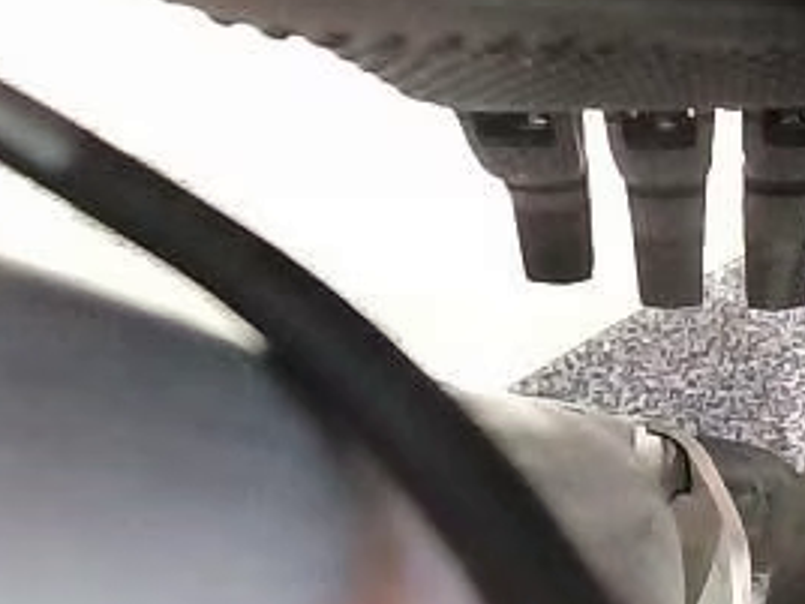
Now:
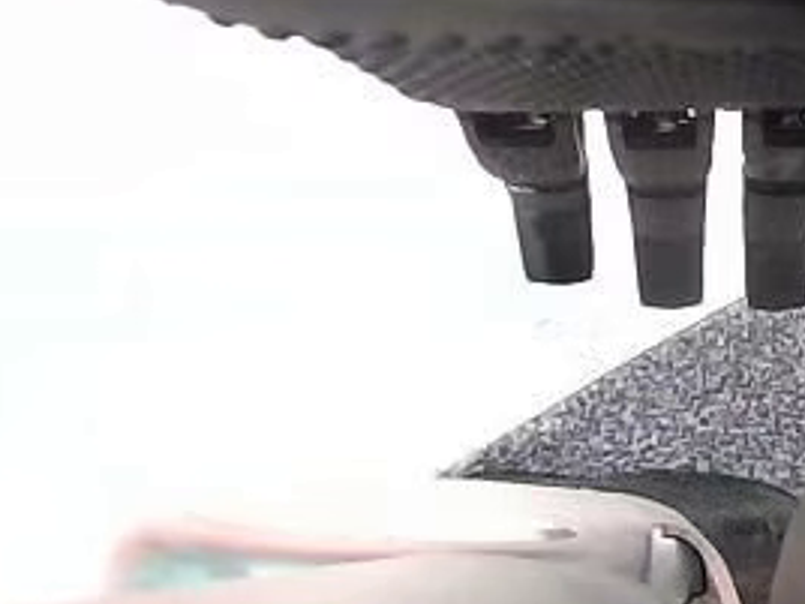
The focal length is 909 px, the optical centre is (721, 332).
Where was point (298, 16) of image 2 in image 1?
on the gripper
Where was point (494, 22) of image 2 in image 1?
on the gripper
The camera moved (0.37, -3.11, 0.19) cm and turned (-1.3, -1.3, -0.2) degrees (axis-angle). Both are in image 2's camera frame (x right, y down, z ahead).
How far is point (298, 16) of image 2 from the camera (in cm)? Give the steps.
In image 1: it moves with the camera, so can't triangulate
Depth ≈ 6.7 cm
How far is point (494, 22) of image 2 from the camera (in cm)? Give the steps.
In image 1: it moves with the camera, so can't triangulate
Depth ≈ 6.6 cm
